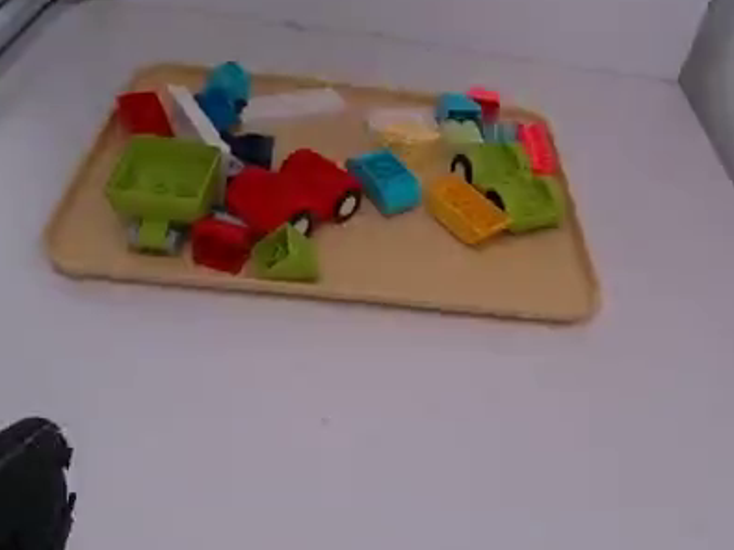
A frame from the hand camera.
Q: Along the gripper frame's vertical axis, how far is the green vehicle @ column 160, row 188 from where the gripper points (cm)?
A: 14.5 down
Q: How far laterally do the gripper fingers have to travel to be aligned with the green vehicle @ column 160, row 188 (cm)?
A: 17.5 to the left
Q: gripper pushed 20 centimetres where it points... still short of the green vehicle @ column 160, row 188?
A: yes
